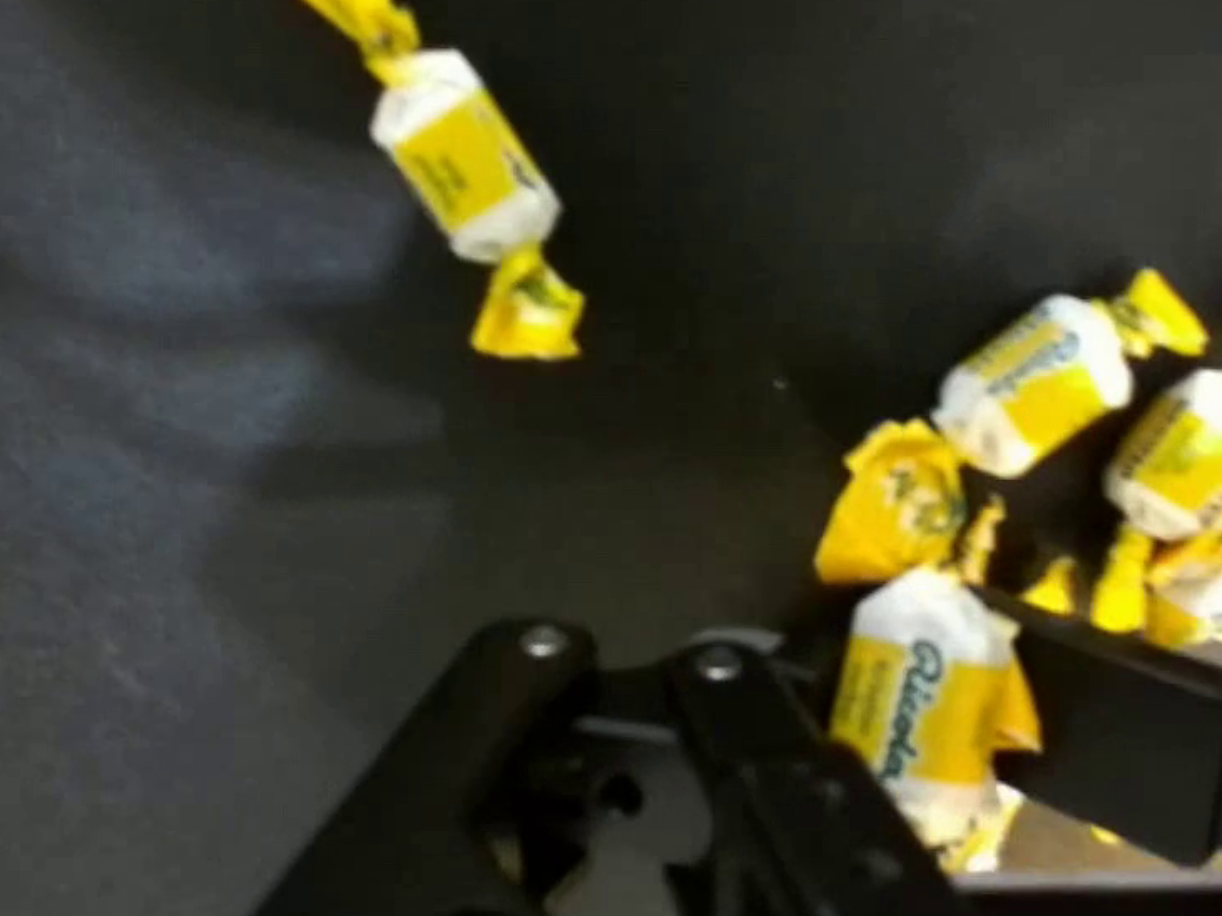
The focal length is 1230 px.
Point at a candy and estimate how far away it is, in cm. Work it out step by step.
Pixel: (1042, 381)
Edge pixels: (953, 445), (1171, 290)
Apparent size = √((1171 − 953)² + (445 − 290)²) = 267 px
Real size ≈ 3.7 cm
Depth = focal length × real size ÷ apparent size = 1230 × 3.7 ÷ 267 = 17.0 cm
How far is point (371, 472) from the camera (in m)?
0.18
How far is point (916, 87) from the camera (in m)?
0.17
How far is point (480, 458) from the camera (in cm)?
18.1
